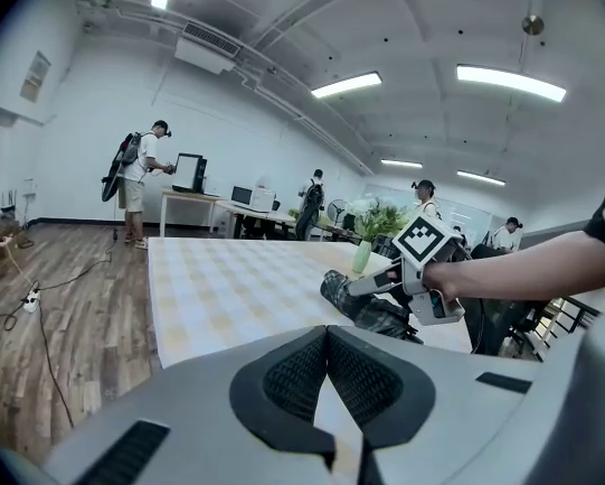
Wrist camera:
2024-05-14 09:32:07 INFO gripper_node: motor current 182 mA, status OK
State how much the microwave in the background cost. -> I can't tell what the microwave cost from a photo.
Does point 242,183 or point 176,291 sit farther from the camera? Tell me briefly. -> The farther one is point 242,183.
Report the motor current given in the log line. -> 182 mA
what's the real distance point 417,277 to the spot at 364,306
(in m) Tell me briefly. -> The distance is about 0.13 m.
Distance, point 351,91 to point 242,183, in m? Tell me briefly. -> ~3.45 m
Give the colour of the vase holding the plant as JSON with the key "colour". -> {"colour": "green"}
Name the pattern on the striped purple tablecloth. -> It's checked white and pale yellow, not striped purple.
